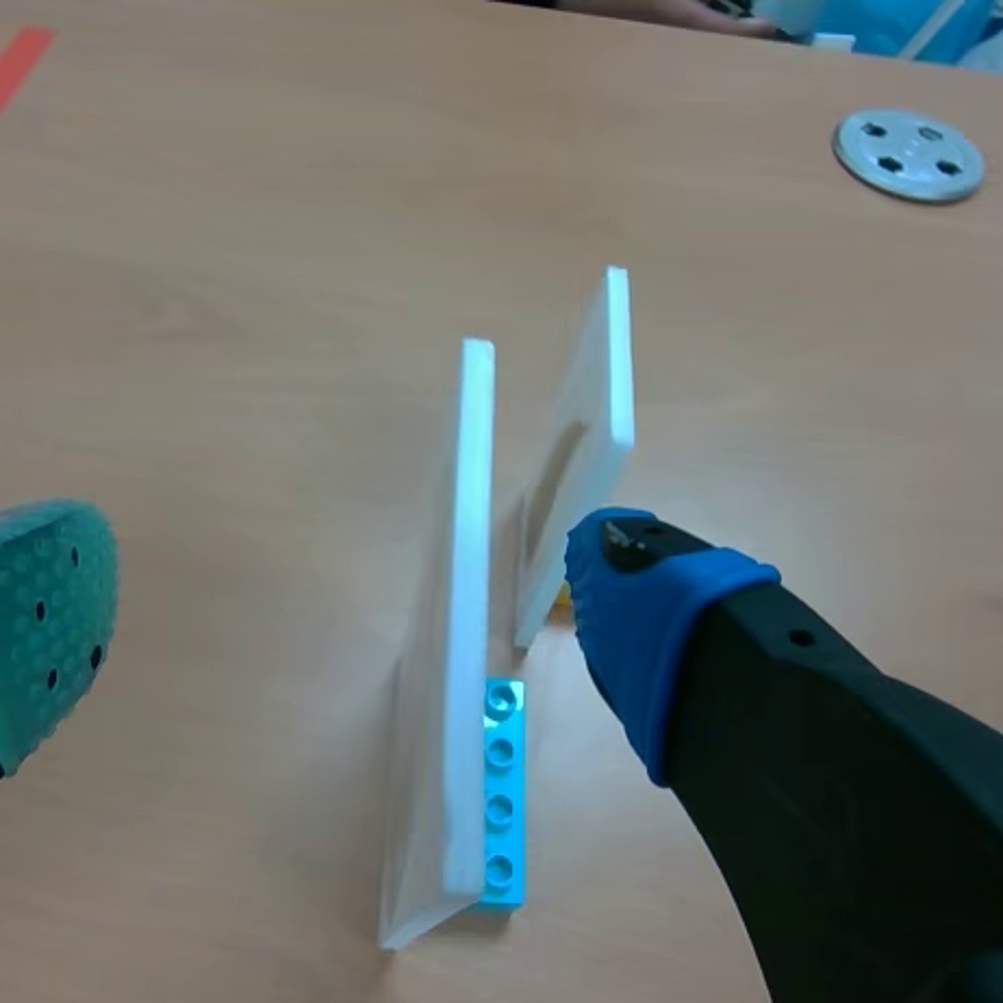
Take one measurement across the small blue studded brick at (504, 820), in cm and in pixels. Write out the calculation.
Real size ≈ 6.7 cm
Edges: (501, 907), (509, 681)
Size in pixels = √((509 − 501)² + (907 − 681)²) = 226 px
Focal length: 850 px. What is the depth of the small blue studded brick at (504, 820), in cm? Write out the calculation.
Depth = focal length × real size / size in pixels = 850 × 6.7 / 226 = 25.2 cm
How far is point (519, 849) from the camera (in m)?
0.249
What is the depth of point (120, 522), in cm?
31.4
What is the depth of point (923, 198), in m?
0.444
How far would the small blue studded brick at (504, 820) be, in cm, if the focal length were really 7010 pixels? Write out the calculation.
Depth = focal length × real size / size in pixels = 7010 × 6.7 / 226 = 207.8 cm
